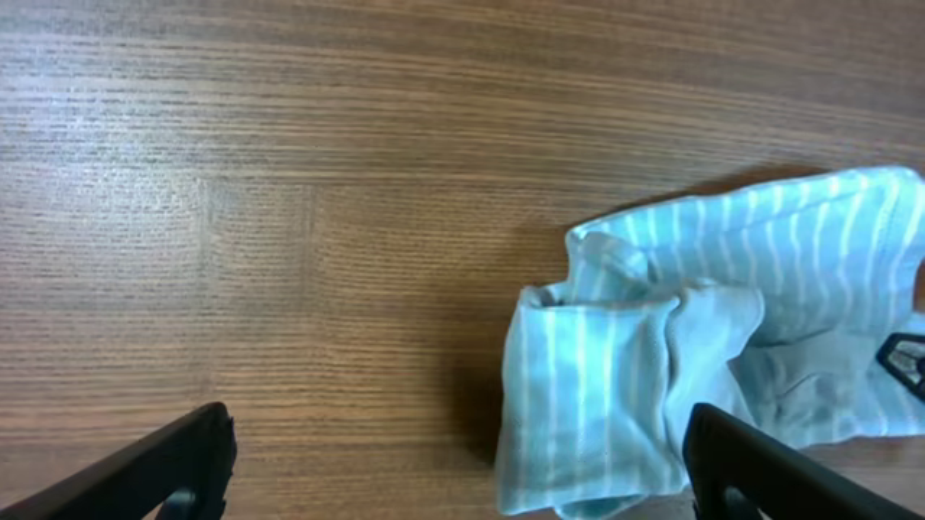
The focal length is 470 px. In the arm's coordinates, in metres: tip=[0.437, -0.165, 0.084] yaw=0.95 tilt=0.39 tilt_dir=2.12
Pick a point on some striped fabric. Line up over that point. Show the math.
Striped fabric: pixel (769, 267)
Spot straight below the gripper: (423, 321)
Gap right in the image: about 0.146 m
Gap up in the image: about 0.022 m
Image right, in the arm's axes = (cos(yaw), sin(yaw)) = (cos(0.95), sin(0.95)) = (0.582, 0.813)
Image up, in the arm's axes = (-sin(yaw), cos(yaw)) = (-0.813, 0.582)
Move = gap right * image right + gap up * image up = 0.146 * (0.582, 0.813) + 0.022 * (-0.813, 0.582) = (0.067, 0.132) m
Goal = tip + move = (0.437, -0.165) + (0.067, 0.132) = (0.504, -0.033) m
Distance to move = sqrt(0.067^2 + 0.132^2) = 0.148 m
Already lined up (within 0.02 m)? 0.148 >= 0.02, so no
